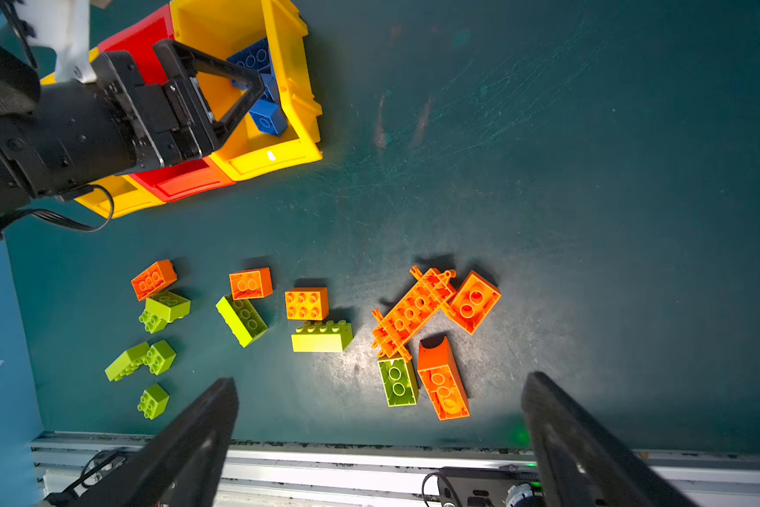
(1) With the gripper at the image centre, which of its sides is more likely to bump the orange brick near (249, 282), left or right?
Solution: left
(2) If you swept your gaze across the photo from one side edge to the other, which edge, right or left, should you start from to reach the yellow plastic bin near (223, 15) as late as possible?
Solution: right
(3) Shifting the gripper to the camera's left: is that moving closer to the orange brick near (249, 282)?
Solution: yes
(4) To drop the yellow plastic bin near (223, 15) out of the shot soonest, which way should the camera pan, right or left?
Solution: right
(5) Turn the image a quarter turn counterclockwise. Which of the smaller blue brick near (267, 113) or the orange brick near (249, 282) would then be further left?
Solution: the smaller blue brick
